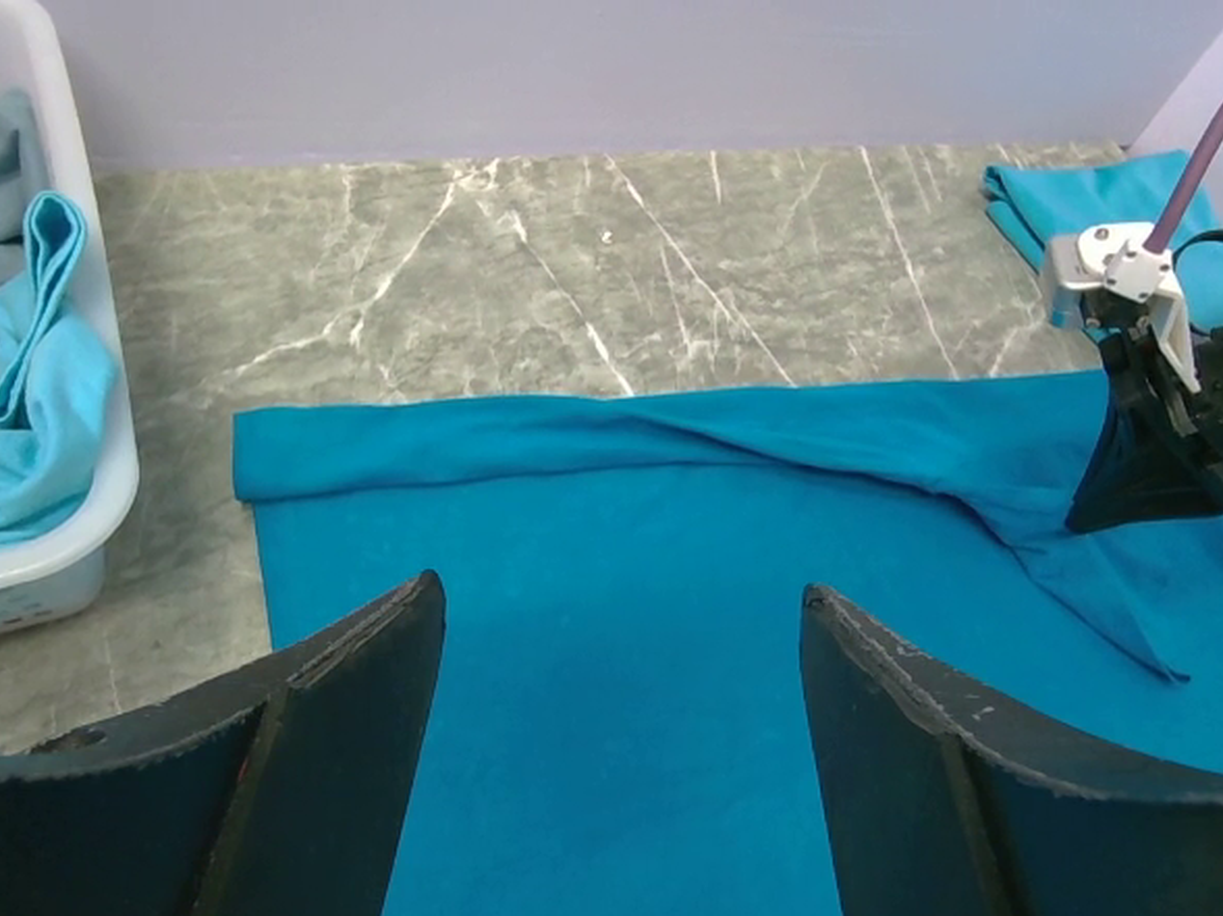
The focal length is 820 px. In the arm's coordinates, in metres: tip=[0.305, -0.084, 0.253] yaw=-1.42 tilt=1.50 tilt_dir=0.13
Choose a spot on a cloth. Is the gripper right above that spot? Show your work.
Cloth: at (52, 368)
Spot straight below the gripper: (510, 864)
Offset right in the image ≈ -0.181 m
Offset up in the image ≈ 0.125 m
Image right, in the arm's axes = (cos(yaw), sin(yaw)) = (cos(-1.42), sin(-1.42)) = (0.150, -0.989)
Image up, in the arm's axes = (-sin(yaw), cos(yaw)) = (0.989, 0.150)
Move = offset right · image right + offset up · image up = -0.181 · (0.150, -0.989) + 0.125 · (0.989, 0.150) = (0.096, 0.198) m
New position = tip + move = (0.305, -0.084) + (0.096, 0.198) = (0.401, 0.114) m
Distance to move = √(0.096² + 0.198²) = 0.220 m
Lined up (within 0.02 m)? 0.220 ≥ 0.02, so no
